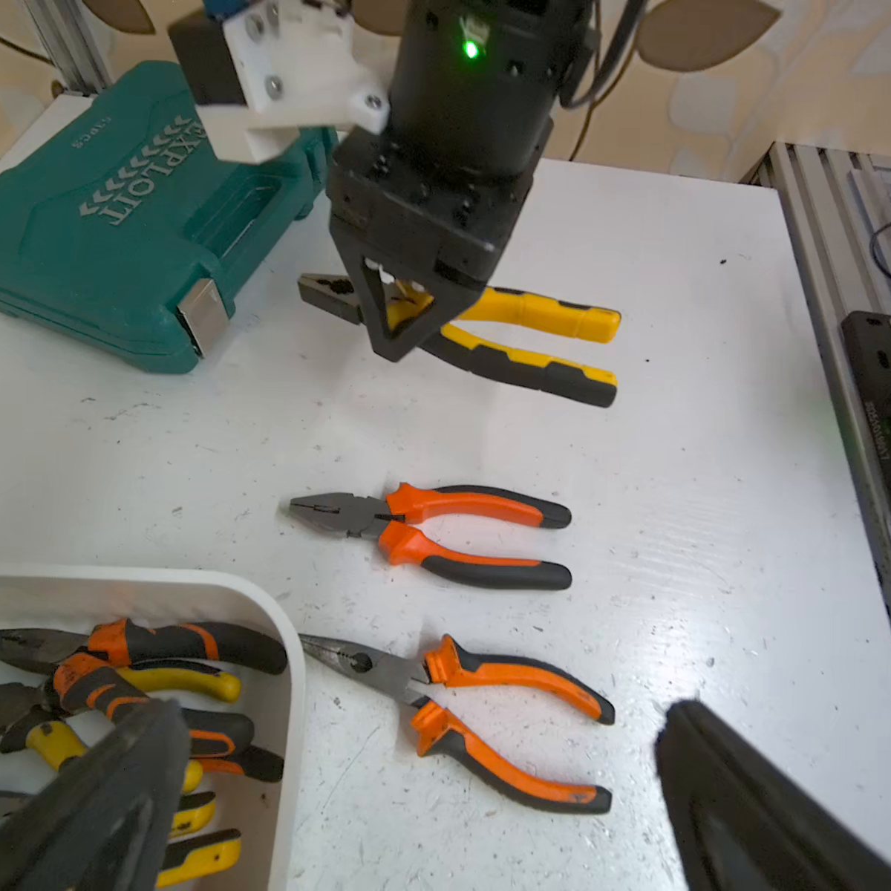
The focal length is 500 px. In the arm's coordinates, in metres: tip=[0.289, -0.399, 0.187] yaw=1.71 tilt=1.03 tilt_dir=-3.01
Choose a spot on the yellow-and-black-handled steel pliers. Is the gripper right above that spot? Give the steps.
Yellow-and-black-handled steel pliers: pixel (541, 315)
Where the gripper would land: (424, 751)
Error right in the picture ≈ 0.058 m
Error up in the picture ≈ 0.170 m
Picture right, in the arm's axes = (cos(yaw), sin(yaw)) = (cos(1.71), sin(1.71)) = (-0.139, 0.990)
Picture up, in the arm's axes = (-sin(yaw), cos(yaw)) = (-0.990, -0.139)
Move = error right * picture right + error up * picture up = 0.058 * (-0.139, 0.990) + 0.170 * (-0.990, -0.139) = (-0.176, 0.034) m
Target = tip + move = (0.289, -0.399) + (-0.176, 0.034) = (0.113, -0.365) m
Length of the move = sqrt((-0.176)^2 + 0.034^2) = 0.179 m
Lined up (within 0.02 m)? 0.179 >= 0.02, so no
